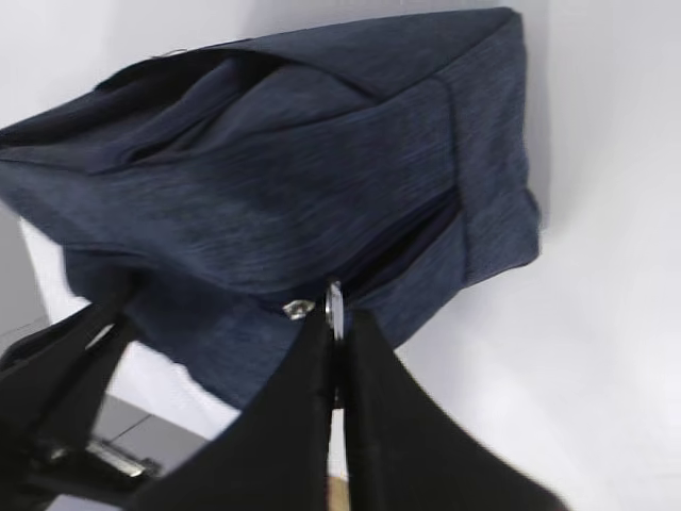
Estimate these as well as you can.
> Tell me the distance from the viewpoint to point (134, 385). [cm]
It's about 71.3 cm away.
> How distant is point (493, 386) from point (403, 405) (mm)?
Straight line: 303 mm.
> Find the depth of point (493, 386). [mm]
Estimated at 357 mm.
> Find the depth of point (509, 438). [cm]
Roughly 36.3 cm.
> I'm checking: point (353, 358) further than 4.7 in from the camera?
no
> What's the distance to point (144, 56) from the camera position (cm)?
About 46.5 cm.
